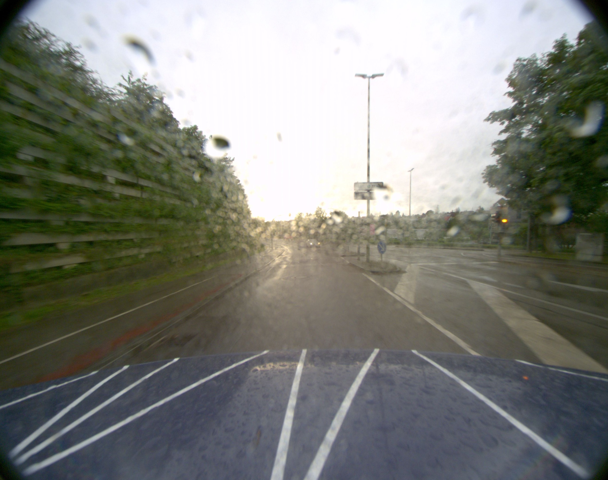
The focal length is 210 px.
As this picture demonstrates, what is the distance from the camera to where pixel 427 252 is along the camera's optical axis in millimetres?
22653

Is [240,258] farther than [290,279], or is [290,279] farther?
[240,258]

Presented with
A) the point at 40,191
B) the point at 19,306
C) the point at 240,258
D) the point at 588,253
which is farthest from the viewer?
the point at 240,258

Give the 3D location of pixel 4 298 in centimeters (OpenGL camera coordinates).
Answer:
(-606, -113, -430)

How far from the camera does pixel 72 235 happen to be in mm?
5774

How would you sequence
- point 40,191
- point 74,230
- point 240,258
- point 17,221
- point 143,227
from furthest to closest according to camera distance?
point 240,258 > point 143,227 > point 74,230 > point 40,191 > point 17,221

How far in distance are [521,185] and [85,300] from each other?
24.2 m

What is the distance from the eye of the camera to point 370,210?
38.5ft

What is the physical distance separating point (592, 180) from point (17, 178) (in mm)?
19444

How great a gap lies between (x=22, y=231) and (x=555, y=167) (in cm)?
1917

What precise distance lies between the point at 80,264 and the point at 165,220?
4.25 meters

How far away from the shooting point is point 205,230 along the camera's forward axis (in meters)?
13.4

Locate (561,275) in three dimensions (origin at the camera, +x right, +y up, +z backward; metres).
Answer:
(9.94, -1.31, -8.28)

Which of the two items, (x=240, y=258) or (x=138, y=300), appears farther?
(x=240, y=258)

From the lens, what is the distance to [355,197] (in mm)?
11843

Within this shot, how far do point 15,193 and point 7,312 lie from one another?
9.07 ft

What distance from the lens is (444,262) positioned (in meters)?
13.3

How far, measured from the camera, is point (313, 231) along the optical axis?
210 feet

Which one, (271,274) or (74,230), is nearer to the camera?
(74,230)

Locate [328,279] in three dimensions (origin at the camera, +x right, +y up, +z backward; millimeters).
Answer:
(948, -1515, -8650)

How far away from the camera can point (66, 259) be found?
5.59 m

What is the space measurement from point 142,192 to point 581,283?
16.8m

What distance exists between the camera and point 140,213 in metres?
8.27
